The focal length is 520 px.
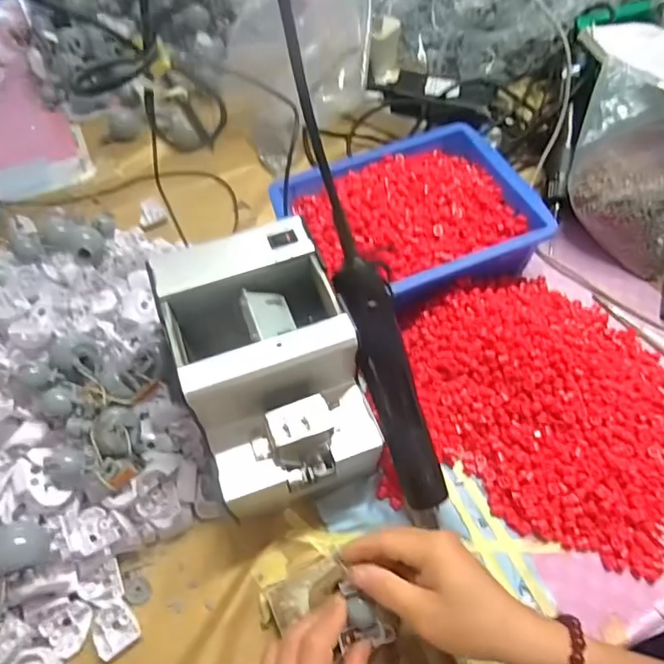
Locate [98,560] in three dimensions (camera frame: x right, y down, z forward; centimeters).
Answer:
(-18.1, 17.7, 39.4)

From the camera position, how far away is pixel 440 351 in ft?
1.554

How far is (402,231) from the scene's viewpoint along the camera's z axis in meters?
0.507

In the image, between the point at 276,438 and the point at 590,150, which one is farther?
the point at 590,150

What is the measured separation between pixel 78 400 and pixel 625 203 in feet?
1.803

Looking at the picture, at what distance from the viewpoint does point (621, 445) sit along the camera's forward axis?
1.432 ft

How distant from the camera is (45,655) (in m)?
0.360

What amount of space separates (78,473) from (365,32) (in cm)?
54.5

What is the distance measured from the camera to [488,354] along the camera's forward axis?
0.463 m

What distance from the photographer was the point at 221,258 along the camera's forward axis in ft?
1.287

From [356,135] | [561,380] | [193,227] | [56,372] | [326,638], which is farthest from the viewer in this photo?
[356,135]

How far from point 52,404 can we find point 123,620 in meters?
0.171

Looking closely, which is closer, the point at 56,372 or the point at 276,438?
the point at 276,438

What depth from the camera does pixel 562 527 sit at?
41.7 centimetres

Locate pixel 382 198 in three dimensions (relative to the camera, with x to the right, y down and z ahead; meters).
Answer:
(0.051, -0.135, 0.526)

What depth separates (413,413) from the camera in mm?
395

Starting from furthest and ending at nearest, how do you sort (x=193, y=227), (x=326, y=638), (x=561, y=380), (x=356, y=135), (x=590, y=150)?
1. (x=356, y=135)
2. (x=193, y=227)
3. (x=590, y=150)
4. (x=561, y=380)
5. (x=326, y=638)

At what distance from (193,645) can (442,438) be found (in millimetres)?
255

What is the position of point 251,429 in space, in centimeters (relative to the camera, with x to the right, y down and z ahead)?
(-6.0, 7.3, 38.3)

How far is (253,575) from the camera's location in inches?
15.79

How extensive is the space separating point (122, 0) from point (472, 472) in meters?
0.879

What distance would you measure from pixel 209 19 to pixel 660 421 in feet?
2.569

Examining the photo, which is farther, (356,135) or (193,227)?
(356,135)
